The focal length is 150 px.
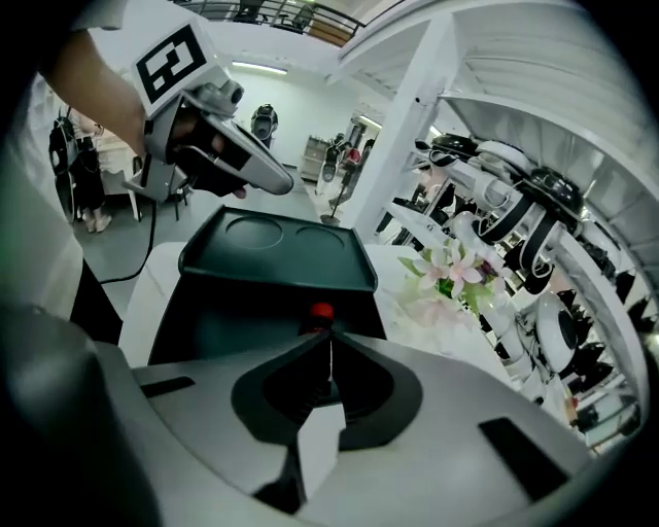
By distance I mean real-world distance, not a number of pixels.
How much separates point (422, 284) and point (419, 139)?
97.3 cm

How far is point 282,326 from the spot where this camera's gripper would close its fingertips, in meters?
0.111

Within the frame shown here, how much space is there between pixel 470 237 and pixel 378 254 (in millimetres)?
638

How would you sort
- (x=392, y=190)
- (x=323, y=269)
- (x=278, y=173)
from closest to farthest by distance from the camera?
(x=278, y=173)
(x=323, y=269)
(x=392, y=190)

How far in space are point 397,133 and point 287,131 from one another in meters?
3.850

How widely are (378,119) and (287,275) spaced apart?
5685mm

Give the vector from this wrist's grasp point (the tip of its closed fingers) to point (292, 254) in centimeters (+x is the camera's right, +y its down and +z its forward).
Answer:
(-4.7, -5.8, 10.2)

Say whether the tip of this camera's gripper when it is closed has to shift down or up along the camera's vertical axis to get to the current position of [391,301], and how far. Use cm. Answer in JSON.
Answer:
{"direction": "down", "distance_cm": 3.5}

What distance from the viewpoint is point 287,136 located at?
3371mm

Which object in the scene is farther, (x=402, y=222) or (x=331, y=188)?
(x=331, y=188)

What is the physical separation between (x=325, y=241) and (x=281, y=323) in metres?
0.141

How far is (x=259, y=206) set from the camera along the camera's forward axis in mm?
1917

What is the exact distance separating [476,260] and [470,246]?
0.641 metres

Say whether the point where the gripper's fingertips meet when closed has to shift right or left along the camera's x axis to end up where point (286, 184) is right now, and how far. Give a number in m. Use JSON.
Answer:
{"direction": "left", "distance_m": 0.037}

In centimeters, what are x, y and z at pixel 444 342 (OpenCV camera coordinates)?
(22.9, 17.3, 25.7)

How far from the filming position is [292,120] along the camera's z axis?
3139 mm

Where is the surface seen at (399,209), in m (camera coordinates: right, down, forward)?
(0.469, -0.344, 1.028)

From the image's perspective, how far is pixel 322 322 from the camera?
0.595 ft

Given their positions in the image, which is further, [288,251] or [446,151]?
[446,151]

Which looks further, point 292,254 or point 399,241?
point 399,241

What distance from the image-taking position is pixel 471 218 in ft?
2.365

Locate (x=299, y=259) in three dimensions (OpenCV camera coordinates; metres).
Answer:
(-0.045, 0.002, 0.206)

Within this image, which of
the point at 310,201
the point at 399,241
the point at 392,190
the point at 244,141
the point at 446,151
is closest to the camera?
the point at 244,141

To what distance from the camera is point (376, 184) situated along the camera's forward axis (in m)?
1.018

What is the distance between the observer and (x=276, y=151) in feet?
11.671

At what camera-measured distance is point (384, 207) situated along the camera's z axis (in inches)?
43.59

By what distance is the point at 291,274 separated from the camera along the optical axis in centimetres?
18.5
